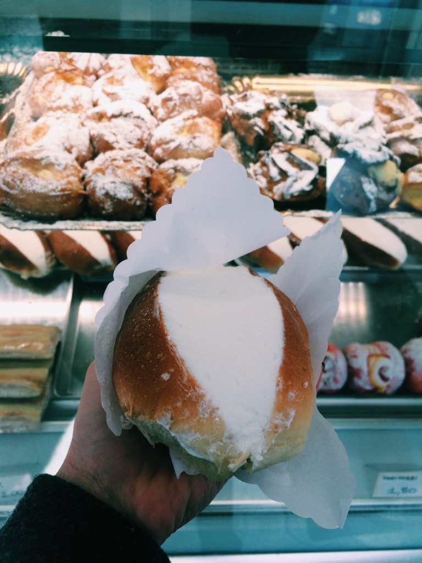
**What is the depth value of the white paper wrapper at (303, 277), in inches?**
The depth is 12.7 in.

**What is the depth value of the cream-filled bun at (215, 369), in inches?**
The depth is 10.3 in.

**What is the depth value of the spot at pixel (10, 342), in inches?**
The depth is 16.8 in.

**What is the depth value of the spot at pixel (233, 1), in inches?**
The depth is 13.3 in.

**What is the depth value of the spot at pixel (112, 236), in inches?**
The depth is 18.9 in.

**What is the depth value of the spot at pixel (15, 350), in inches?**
The depth is 16.7 in.

